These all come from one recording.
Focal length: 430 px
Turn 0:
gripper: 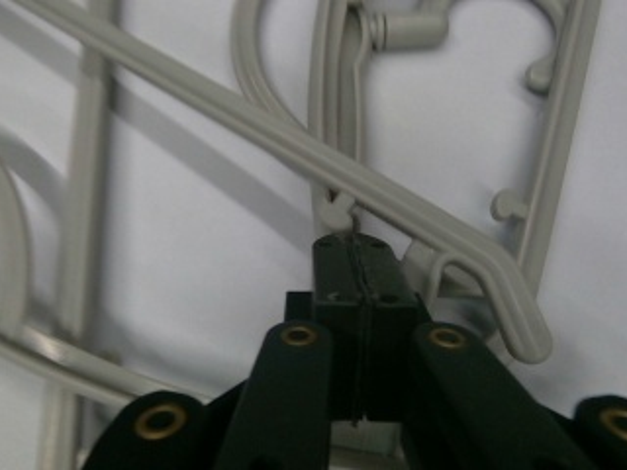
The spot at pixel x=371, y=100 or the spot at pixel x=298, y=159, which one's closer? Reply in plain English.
The spot at pixel x=298, y=159, by the look of it.
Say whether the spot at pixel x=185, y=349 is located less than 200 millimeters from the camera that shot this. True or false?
True
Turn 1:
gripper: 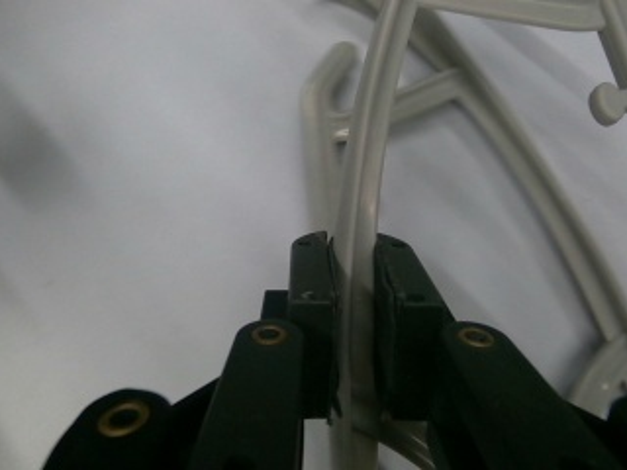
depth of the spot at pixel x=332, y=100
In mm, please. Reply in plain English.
About 160 millimeters from the camera.
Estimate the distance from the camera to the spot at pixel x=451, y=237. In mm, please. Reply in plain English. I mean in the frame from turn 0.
Depth: 96 millimeters.
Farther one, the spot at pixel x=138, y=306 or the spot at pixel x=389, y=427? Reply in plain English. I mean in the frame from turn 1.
Looks like the spot at pixel x=138, y=306.
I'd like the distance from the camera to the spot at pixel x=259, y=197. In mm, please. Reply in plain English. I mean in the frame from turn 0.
The spot at pixel x=259, y=197 sits about 146 millimeters away.
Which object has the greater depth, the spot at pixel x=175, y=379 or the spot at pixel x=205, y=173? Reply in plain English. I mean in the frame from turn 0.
It's the spot at pixel x=205, y=173.
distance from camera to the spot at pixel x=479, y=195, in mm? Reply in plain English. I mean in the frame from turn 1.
Depth: 155 millimeters.
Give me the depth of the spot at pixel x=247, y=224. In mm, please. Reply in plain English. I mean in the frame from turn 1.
147 millimeters.
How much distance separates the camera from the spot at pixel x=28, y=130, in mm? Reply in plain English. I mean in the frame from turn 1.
Estimated at 154 millimeters.
